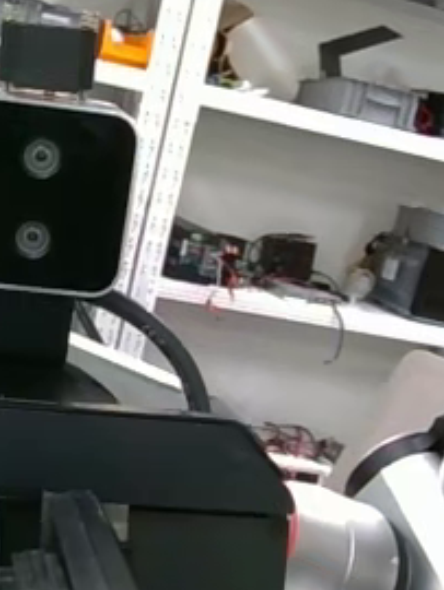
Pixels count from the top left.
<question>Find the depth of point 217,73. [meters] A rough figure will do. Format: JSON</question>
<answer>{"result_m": 2.8}</answer>
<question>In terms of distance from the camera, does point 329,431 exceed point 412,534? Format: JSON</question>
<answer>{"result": true}</answer>
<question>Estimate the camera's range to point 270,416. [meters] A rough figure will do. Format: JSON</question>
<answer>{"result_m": 3.2}</answer>
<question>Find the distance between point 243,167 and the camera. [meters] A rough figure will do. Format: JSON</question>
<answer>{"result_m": 3.1}</answer>
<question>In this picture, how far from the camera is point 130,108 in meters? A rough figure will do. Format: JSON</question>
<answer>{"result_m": 2.6}</answer>
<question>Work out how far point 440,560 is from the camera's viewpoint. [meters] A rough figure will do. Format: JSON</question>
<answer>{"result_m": 0.4}</answer>
